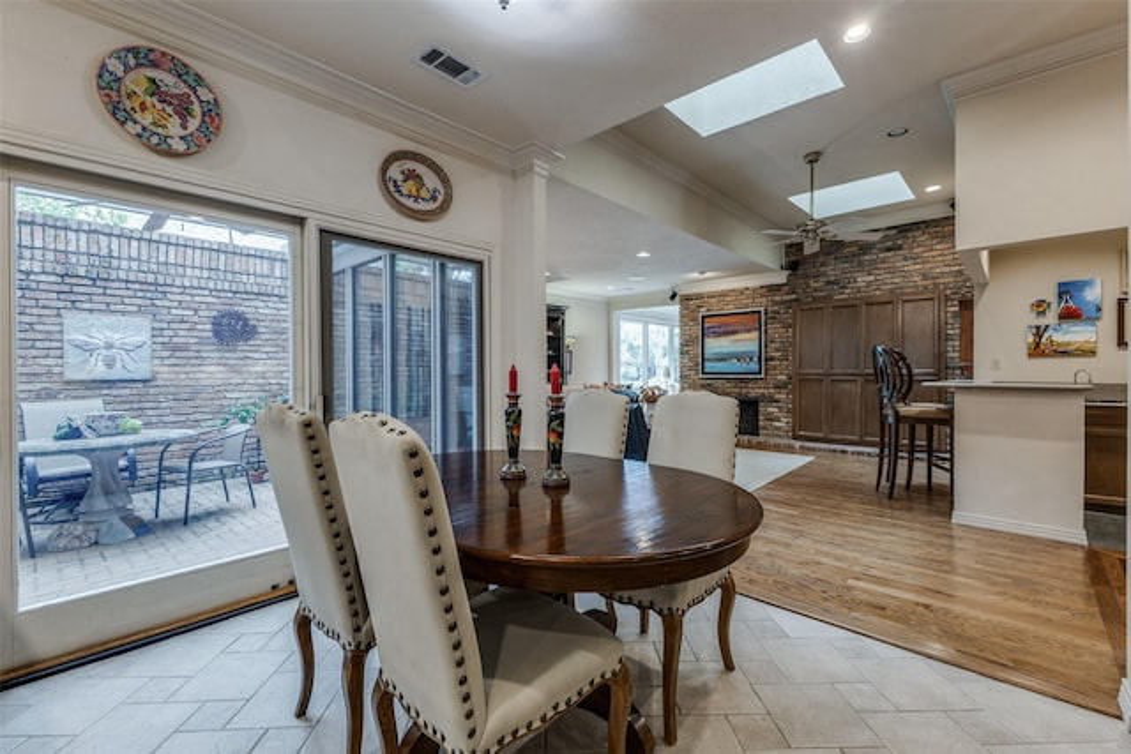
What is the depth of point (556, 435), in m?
1.617
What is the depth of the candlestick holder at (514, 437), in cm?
172.3
